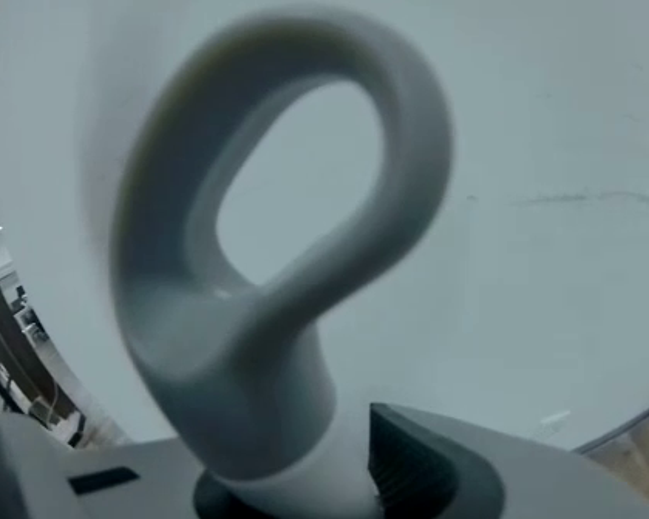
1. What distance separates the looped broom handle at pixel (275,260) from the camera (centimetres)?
27.0 centimetres
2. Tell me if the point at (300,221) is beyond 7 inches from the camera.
yes
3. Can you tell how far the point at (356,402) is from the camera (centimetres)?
33.1 centimetres
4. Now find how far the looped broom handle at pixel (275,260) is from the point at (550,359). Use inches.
18.0 inches
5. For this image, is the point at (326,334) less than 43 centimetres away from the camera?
yes
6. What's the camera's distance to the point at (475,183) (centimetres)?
20.9 centimetres
